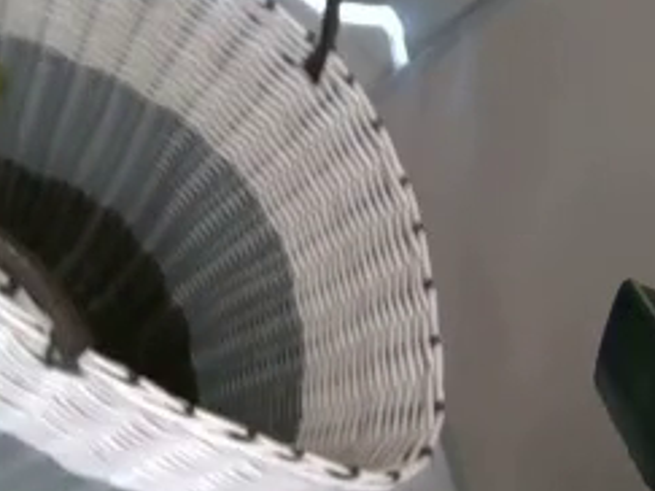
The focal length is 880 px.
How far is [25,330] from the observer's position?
431 millimetres

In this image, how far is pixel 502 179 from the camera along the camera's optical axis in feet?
4.088

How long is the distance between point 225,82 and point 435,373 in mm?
302

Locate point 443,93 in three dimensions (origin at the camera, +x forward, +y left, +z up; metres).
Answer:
(1.351, -0.166, 0.223)

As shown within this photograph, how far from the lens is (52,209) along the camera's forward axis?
0.850m

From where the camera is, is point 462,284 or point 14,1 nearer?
point 14,1

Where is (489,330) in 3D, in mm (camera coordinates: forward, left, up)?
(1215, -215, -116)

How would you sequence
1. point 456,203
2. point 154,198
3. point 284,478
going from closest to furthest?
point 284,478, point 154,198, point 456,203

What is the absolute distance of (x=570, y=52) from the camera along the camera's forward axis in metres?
1.213

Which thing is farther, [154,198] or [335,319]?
[154,198]

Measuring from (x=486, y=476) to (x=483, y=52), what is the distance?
597 millimetres

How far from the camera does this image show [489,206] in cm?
125.2

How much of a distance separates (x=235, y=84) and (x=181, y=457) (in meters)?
0.343

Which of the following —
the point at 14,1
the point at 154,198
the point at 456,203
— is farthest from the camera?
the point at 456,203

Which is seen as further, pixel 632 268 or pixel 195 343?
pixel 632 268

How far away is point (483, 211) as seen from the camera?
1.258 metres

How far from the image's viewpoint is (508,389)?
3.870 ft

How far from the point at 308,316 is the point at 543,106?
2.075ft

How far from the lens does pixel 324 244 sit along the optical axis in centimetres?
70.8

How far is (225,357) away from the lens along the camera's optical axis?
0.804m

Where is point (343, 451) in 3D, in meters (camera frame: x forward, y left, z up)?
(0.625, -0.011, -0.148)

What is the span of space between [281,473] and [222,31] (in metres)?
0.369

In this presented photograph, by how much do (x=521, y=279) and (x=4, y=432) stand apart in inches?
32.02
